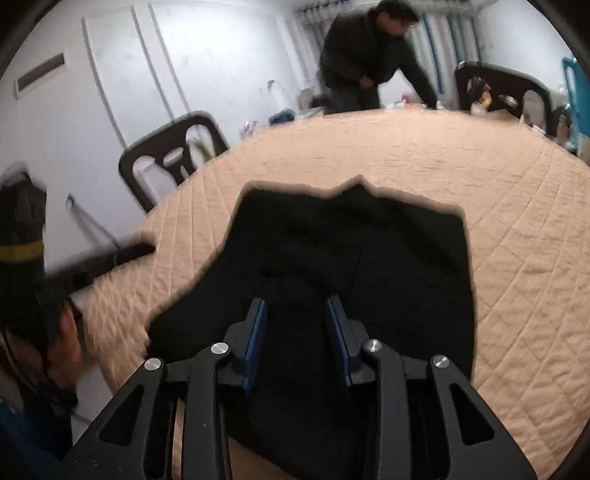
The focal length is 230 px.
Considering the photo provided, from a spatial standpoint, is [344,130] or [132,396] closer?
[132,396]

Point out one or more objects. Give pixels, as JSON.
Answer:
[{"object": "peach quilted table cover", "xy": [516, 221]}]

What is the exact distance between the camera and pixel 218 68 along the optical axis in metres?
1.564

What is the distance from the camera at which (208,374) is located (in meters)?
0.063

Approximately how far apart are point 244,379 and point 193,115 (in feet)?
2.861

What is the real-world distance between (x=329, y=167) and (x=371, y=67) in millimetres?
1199

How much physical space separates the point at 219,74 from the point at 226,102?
323mm

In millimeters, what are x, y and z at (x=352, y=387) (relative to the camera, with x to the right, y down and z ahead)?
(20, 47, 65)

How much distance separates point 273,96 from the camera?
7.670 feet

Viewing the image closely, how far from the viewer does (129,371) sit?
148mm

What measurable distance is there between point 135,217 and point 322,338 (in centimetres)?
153.8

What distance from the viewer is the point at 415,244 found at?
16.1 centimetres

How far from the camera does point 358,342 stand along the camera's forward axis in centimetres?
8.2

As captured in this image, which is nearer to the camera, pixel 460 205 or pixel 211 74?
pixel 460 205

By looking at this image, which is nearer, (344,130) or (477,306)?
(477,306)

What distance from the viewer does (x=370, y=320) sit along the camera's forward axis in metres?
0.129

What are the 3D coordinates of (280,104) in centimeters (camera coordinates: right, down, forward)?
(-16.0, -182.7, 248.1)

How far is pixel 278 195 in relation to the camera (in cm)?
23.8
